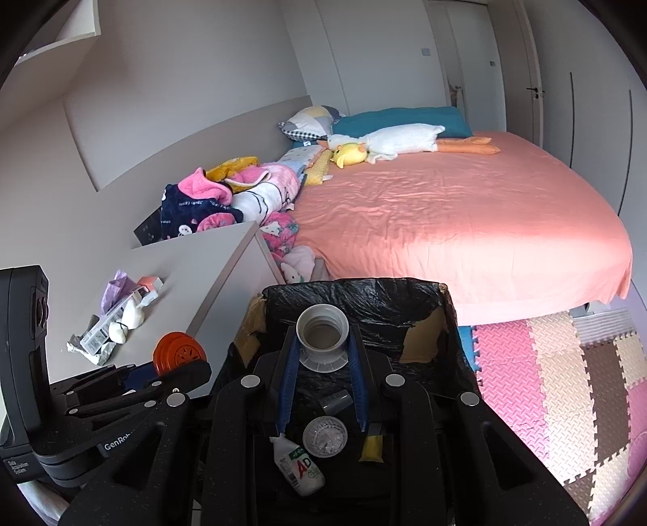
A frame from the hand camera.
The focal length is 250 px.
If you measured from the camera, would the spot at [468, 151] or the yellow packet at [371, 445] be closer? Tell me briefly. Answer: The yellow packet at [371, 445] is closest.
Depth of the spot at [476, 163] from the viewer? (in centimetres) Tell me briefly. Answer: Estimated at 103.8cm.
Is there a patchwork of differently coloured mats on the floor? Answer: Yes, the floor beside the bed has pink, cream and brown mats.
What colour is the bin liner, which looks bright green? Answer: Black
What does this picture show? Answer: A gripper holds a pale cylindrical object over a black-lined bin in a bedroom, with a bed, a pile of clothes and coloured floor mats behind it.
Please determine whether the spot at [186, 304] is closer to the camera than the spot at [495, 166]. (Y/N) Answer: Y
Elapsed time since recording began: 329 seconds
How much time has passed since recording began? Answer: 329 seconds
